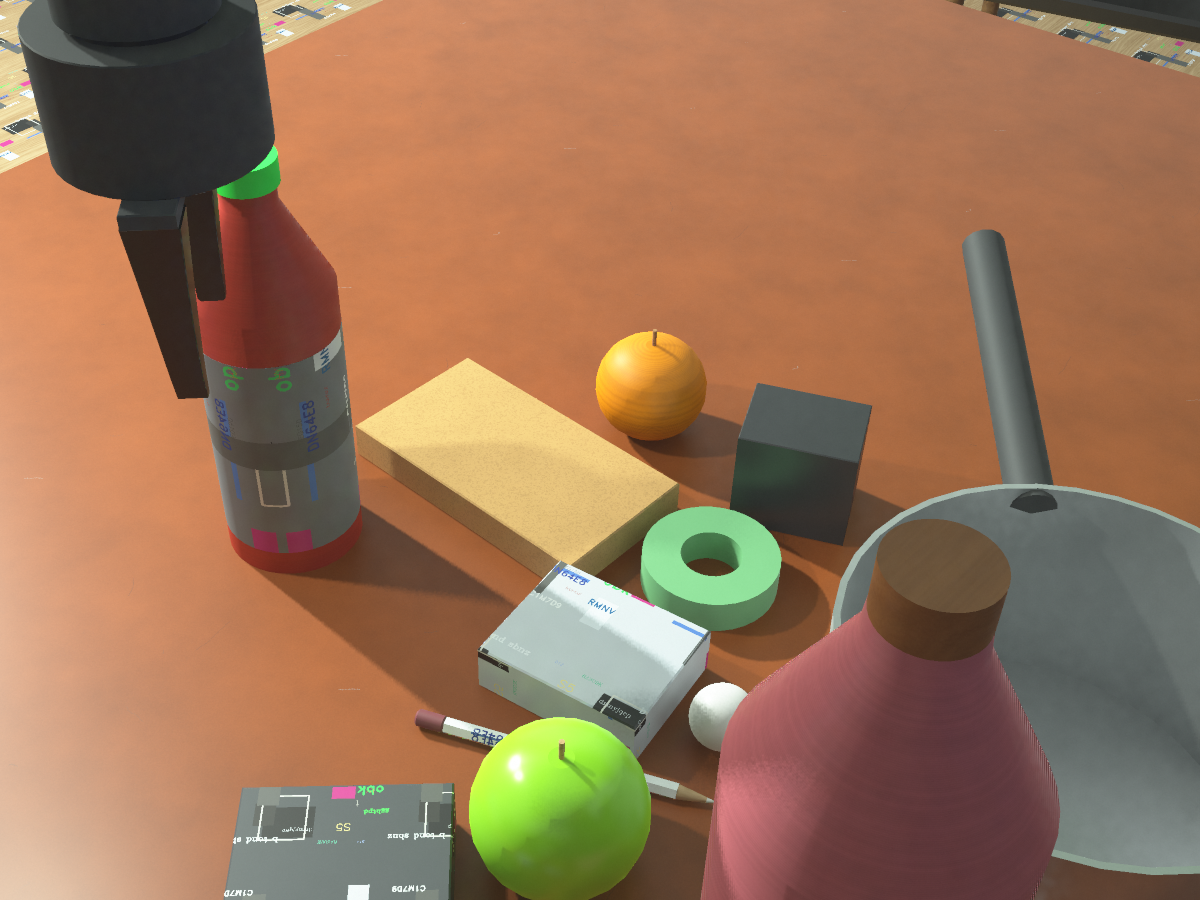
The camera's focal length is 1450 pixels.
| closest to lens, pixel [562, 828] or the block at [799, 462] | Pixel [562, 828] |
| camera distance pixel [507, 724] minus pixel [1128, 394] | -207 millimeters |
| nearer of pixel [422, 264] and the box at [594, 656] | The box at [594, 656] |
